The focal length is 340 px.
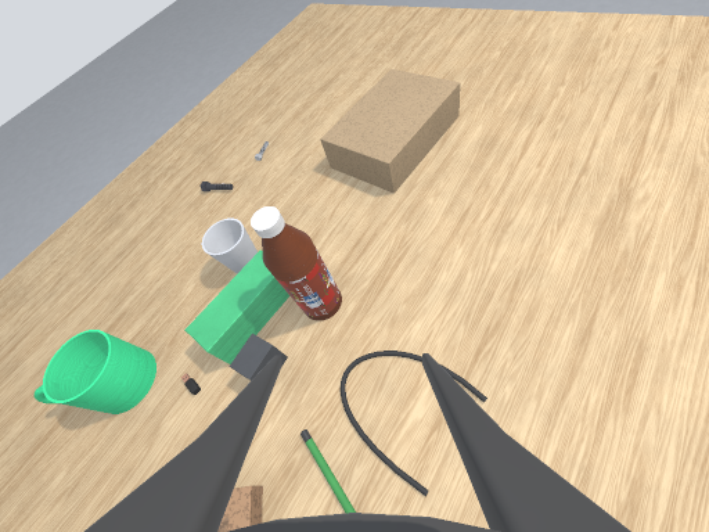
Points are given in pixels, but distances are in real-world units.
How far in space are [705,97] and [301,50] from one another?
0.830 m

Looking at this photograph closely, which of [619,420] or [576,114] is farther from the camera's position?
[576,114]

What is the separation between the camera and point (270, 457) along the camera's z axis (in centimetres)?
39.4

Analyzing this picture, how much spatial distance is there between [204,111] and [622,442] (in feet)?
3.207

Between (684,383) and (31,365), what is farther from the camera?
(31,365)

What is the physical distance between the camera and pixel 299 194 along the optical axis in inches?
24.09

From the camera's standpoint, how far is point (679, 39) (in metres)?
0.606

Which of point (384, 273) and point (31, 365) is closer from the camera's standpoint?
point (384, 273)

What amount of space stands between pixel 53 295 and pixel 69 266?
61mm

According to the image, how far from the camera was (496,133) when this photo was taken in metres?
0.584

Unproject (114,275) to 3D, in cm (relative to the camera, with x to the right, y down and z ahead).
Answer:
(-42.7, 1.6, 60.9)

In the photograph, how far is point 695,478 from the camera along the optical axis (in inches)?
12.10

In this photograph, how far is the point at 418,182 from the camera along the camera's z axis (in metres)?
0.565

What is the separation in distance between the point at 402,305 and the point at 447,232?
13.4cm

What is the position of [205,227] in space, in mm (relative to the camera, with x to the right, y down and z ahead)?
(-270, -69, 621)

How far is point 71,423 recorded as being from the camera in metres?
0.474

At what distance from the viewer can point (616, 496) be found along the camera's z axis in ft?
1.025
